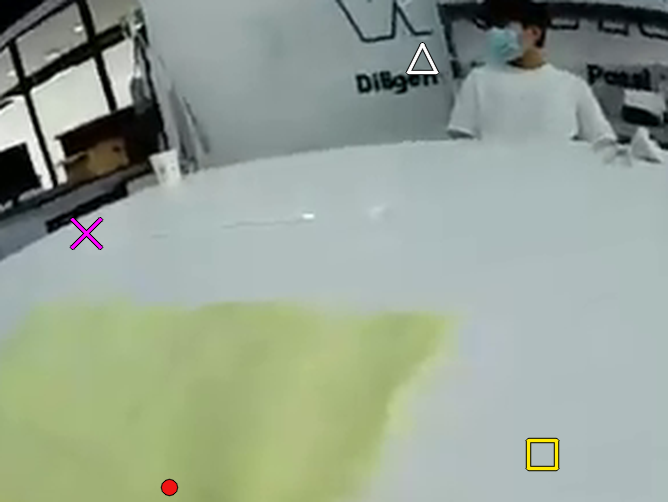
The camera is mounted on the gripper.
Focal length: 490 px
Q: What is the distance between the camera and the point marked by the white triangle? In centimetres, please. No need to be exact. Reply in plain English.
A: The camera is 260 cm from the point marked by the white triangle.
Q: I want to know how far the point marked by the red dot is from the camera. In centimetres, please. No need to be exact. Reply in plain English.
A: Maybe 16 cm.
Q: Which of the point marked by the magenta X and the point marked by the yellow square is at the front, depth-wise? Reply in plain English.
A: The point marked by the yellow square, by the look of it.
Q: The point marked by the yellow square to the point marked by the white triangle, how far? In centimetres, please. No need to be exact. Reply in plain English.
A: My estimate is 274 cm.
